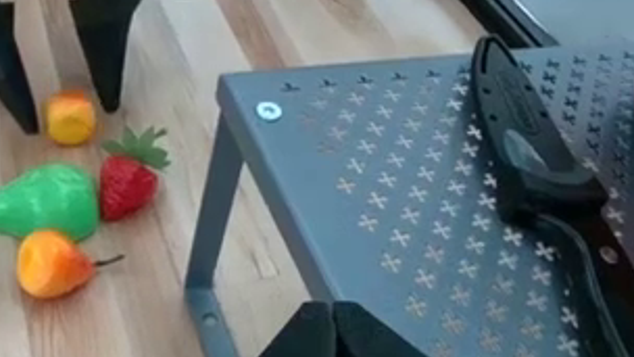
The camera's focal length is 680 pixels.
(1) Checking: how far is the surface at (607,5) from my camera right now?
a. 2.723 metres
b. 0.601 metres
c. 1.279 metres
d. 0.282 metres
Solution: a.
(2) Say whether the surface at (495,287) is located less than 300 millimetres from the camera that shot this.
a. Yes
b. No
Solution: a.
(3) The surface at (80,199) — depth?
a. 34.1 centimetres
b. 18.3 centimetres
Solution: a.
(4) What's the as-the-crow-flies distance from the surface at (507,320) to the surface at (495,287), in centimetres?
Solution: 1.2 centimetres
